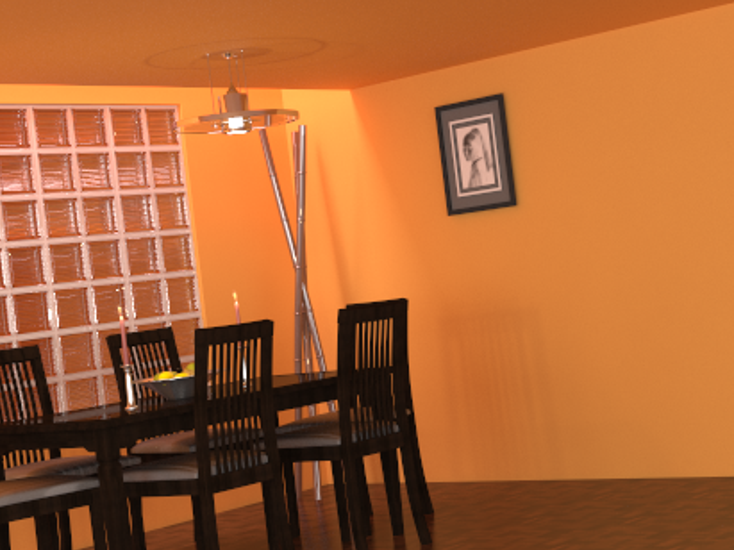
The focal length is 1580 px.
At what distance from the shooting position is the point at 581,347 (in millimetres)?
6171

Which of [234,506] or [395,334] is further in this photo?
[234,506]

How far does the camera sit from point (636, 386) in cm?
601

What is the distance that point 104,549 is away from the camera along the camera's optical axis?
480 centimetres

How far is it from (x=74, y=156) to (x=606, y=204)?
2.10 m

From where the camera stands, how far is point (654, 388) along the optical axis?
5948mm

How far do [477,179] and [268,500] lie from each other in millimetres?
1796

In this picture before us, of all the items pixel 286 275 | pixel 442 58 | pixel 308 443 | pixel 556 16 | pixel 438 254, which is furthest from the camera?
pixel 286 275

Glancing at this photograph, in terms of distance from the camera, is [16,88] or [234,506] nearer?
[16,88]

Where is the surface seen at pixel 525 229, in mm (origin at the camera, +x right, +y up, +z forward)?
(637, 182, 6317)

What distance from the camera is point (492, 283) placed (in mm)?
6460

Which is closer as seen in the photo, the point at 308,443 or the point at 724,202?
the point at 308,443

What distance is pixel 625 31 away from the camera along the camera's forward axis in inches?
233

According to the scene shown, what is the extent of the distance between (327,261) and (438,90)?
997 millimetres

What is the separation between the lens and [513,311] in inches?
252

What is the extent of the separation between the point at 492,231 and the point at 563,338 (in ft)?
1.80

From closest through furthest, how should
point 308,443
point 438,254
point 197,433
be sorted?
1. point 197,433
2. point 308,443
3. point 438,254

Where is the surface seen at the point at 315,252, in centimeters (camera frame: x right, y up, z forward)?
(-23, 10, 715)

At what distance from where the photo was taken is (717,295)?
5724 mm

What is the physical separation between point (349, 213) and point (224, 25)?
212cm

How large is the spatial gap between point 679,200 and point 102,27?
224 cm

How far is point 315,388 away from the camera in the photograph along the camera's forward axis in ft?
17.3

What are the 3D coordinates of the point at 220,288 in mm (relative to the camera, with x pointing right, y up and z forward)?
(-613, -54, 6859)
